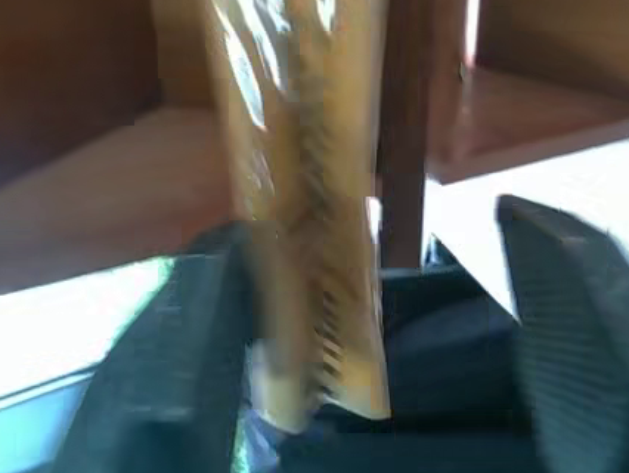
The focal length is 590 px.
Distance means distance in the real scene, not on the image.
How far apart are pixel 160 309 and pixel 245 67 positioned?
0.115ft

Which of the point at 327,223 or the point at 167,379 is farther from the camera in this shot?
the point at 327,223

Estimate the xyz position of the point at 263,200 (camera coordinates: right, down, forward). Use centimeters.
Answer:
(-0.8, -0.6, 9.2)

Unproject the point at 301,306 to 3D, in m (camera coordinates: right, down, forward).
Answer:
(-0.002, 0.012, 0.103)

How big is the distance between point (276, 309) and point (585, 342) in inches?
1.96

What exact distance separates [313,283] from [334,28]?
0.144ft

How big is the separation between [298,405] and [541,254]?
54 mm

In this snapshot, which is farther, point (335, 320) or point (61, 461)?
point (335, 320)

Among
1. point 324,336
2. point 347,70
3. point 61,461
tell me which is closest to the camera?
point 61,461

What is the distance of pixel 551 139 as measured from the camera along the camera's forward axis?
22.8cm

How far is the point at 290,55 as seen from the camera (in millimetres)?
79

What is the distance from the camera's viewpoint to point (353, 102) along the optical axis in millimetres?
83

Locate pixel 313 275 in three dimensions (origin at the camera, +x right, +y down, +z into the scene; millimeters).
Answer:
(0, 7, 101)

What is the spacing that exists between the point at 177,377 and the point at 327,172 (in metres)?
0.04

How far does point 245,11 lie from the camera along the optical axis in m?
0.08

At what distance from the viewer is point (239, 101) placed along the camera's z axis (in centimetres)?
8.4

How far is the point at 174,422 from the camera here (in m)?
0.06

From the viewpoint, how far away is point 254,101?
0.08m

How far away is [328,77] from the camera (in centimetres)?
8.1

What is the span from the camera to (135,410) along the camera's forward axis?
6.4cm

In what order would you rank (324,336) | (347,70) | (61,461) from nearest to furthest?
(61,461) → (347,70) → (324,336)

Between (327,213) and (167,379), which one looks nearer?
(167,379)
